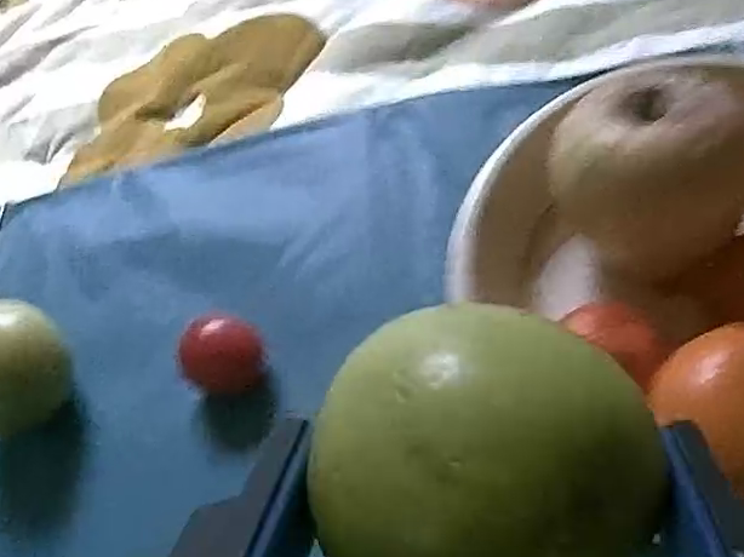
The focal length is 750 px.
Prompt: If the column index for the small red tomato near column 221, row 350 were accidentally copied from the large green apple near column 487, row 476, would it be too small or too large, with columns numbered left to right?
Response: Too large

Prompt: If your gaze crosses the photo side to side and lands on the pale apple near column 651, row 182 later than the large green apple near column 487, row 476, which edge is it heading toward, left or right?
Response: Right

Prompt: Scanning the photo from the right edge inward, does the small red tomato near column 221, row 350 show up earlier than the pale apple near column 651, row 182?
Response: No

